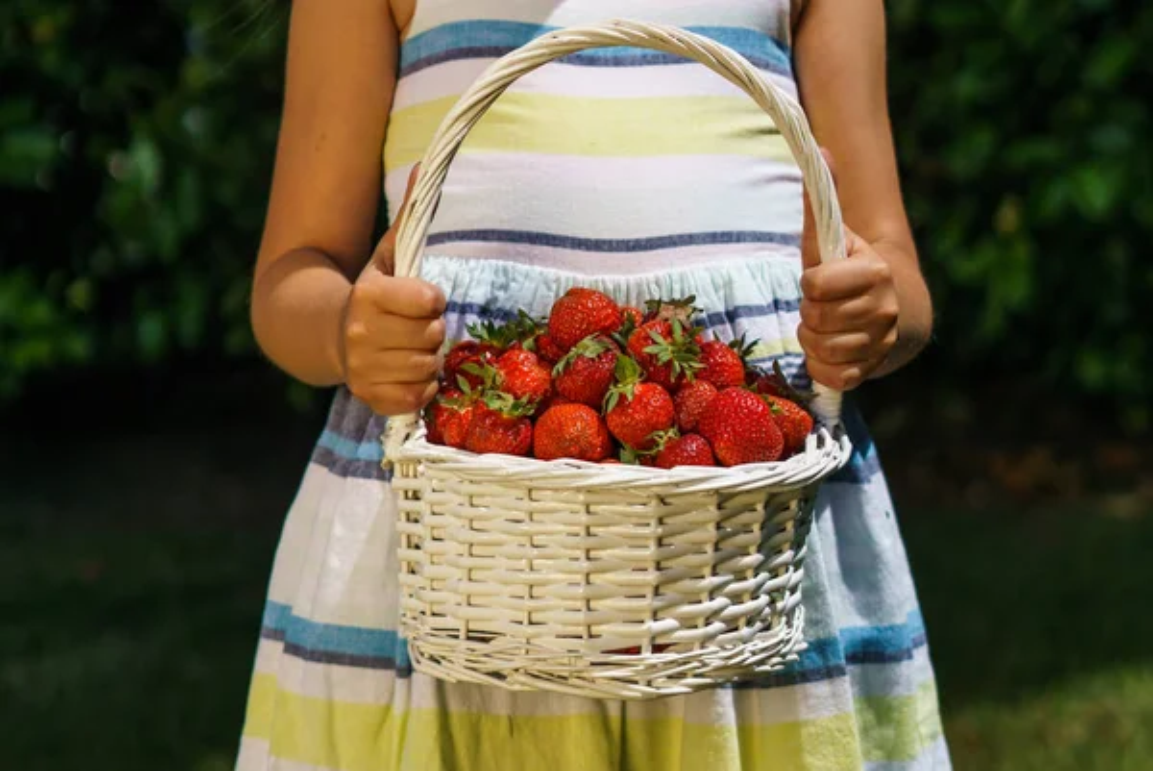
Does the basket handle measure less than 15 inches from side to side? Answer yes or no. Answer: Yes.
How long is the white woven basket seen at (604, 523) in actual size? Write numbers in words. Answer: Thirteen inches.
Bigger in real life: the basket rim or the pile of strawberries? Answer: The basket rim.
